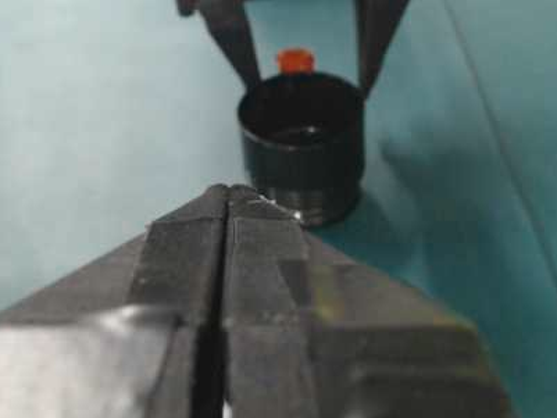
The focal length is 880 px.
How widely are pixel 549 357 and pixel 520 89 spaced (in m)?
0.23

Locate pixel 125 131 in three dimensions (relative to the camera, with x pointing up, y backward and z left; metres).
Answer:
(0.053, -0.598, 0.105)

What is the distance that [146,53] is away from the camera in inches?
26.52

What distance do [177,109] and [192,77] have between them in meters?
0.04

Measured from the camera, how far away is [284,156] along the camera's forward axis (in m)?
0.47

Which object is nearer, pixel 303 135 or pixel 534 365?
pixel 534 365

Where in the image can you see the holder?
[300,140]

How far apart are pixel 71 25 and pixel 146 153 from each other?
0.657 feet

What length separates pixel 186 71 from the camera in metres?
0.65

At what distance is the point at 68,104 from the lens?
0.63 metres

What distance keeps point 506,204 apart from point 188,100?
0.24 metres

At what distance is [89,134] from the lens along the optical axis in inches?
23.58

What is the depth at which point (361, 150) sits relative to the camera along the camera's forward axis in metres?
0.49

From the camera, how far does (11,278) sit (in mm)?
499

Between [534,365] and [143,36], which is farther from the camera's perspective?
[143,36]

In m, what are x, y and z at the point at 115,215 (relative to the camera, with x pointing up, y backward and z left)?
(-0.004, -0.533, 0.099)

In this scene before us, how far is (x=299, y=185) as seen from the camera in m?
0.48
